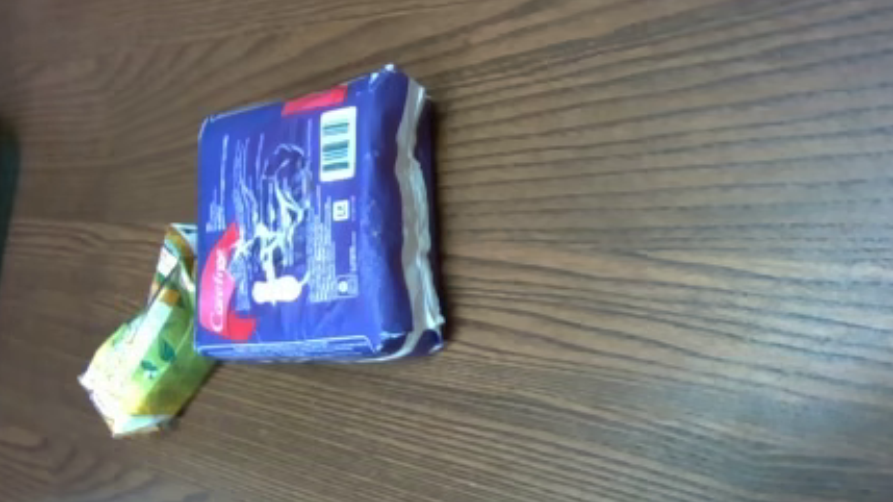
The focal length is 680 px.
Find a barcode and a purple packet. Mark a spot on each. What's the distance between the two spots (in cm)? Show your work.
Barcode: at (340, 119), depth ≈ 30.3 cm
Purple packet: at (317, 184), depth ≈ 30.5 cm
Difference in the image plane ≈ 3.1 cm
Depth difference = 30.5 - 30.3 = 0.2 cm
Total distance = sqrt(difference in the image plane^2 + depth difference^2) = sqrt(3.1^2 + 0.2^2) = 3.1 cm
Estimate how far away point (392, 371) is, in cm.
35.3
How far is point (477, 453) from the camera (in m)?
0.327
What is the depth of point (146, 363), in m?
0.376
